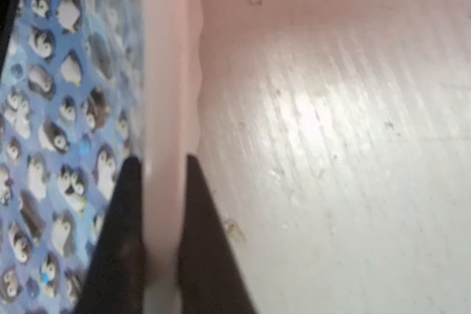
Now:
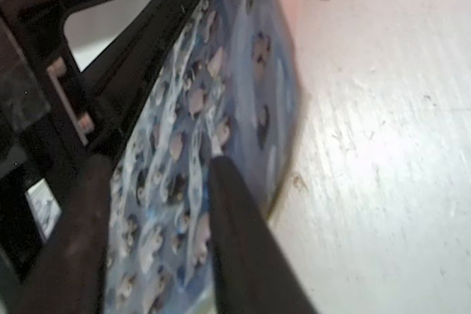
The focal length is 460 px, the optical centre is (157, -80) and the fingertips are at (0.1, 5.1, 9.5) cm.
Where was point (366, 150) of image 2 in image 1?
[315, 191]
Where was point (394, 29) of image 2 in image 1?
[346, 38]
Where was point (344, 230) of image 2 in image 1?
[291, 287]
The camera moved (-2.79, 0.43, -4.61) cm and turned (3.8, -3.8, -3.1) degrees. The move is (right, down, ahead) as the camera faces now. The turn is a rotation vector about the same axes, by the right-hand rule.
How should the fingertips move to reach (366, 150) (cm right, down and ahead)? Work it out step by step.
In image 1: (315, 191)
Lens distortion: small
Corrected for the turn = (315, 191) rotated by (-3.8, 3.8, 3.1) degrees = (341, 251)
Shift in y = 251 - 150 = 101 px
Pixels from centre = 251 - (-80) = 331 px
Depth = (focal length · move down - pixels from centre · move ahead) / shift = (460 · 0.43 - 331 · (-4.61)) / 101 = (197.8 - (-1525.91)) / 101 = 1723.71 / 101 = 17.1 cm
Right of the camera ≈ 7.8 cm
Down from the camera ≈ 8.0 cm
Offset = (right, down, depth) - fingertips = (7.8, 8.0, 17.1) - (0.1, 5.1, 9.5) = (7.7, 2.9, 7.6) cm
Between the fingers? no
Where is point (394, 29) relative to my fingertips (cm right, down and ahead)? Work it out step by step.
In image 1: (346, 38)
Lens distortion: small
Corrected for the turn = (346, 38) rotated by (-3.8, 3.8, 3.1) degrees = (379, 87)
Shift in y = 87 - 29 = 58 px
Pixels from centre = 87 - (-80) = 167 px
Depth = (focal length · move down - pixels from centre · move ahead) / shift = (460 · 0.43 - 167 · (-4.61)) / 58 = (197.8 - (-769.87)) / 58 = 967.67 / 58 = 16.7 cm
Right of the camera ≈ 8.6 cm
Down from the camera ≈ 3.7 cm
Offset = (right, down, depth) - fingertips = (8.6, 3.7, 16.7) - (0.1, 5.1, 9.5) = (8.5, -1.4, 7.2) cm
Between the fingers? no
